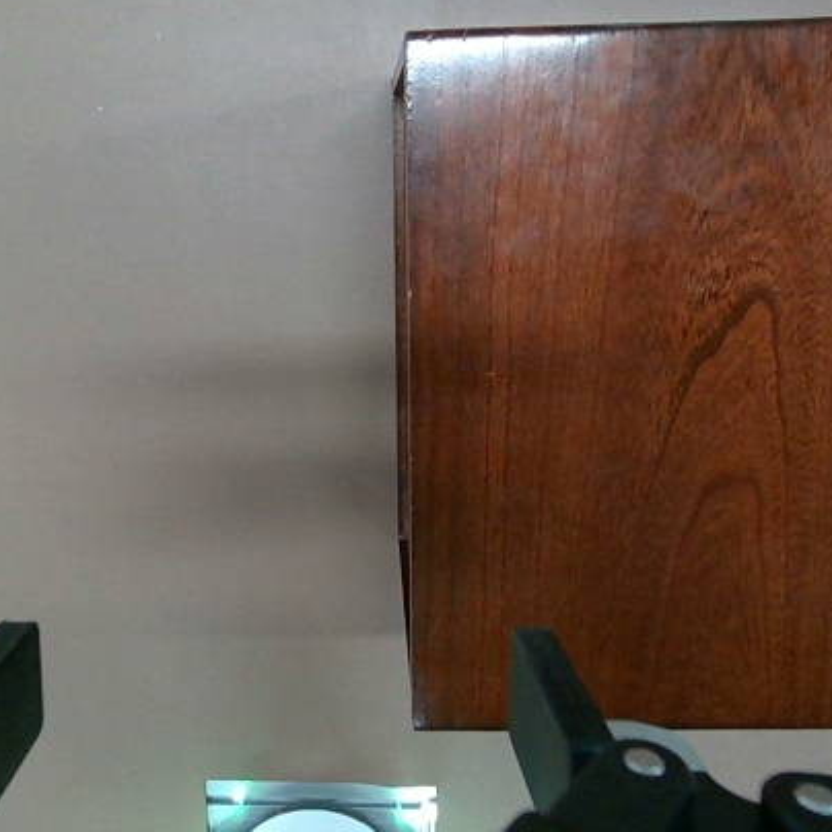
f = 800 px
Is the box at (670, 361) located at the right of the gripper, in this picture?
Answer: Yep
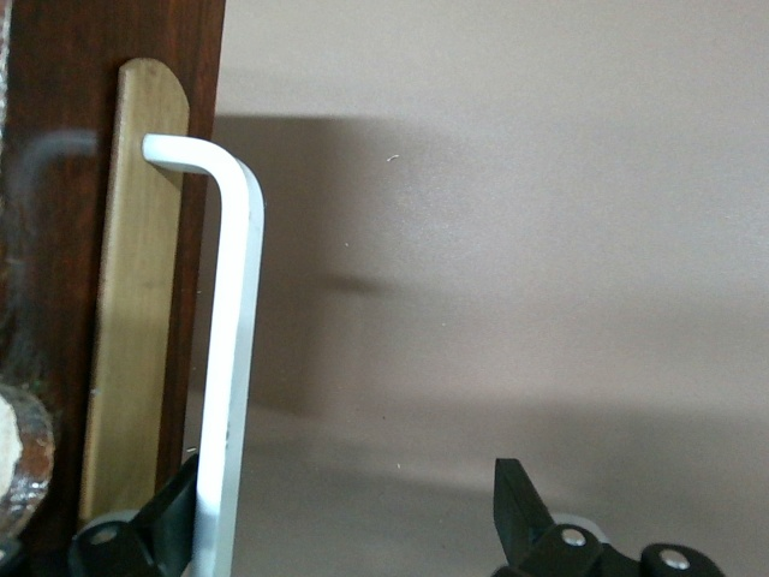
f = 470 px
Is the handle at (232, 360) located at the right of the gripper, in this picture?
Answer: Nope
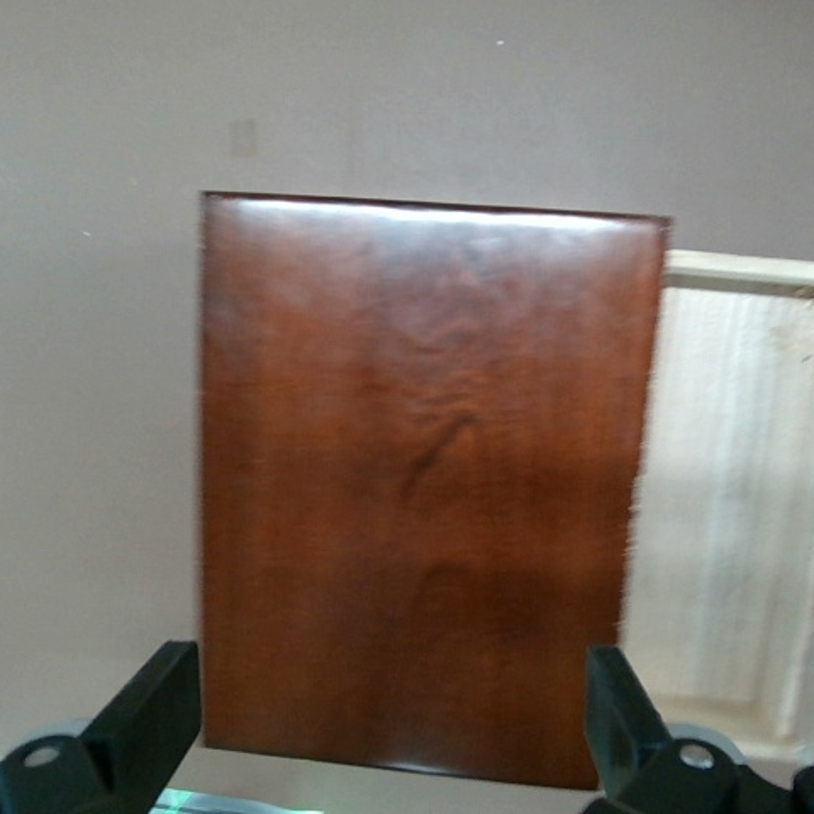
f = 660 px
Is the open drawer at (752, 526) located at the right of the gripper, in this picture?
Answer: Yep
